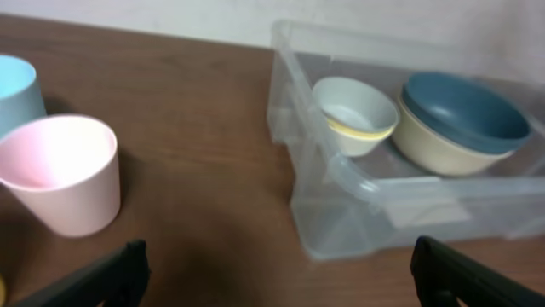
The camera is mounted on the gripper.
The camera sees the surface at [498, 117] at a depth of 40 cm.
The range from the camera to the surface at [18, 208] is 25 cm.
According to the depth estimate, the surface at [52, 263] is 23 cm from the camera.
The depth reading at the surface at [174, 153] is 34 cm.
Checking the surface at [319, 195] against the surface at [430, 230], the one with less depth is the surface at [319, 195].
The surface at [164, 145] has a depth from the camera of 34 cm.
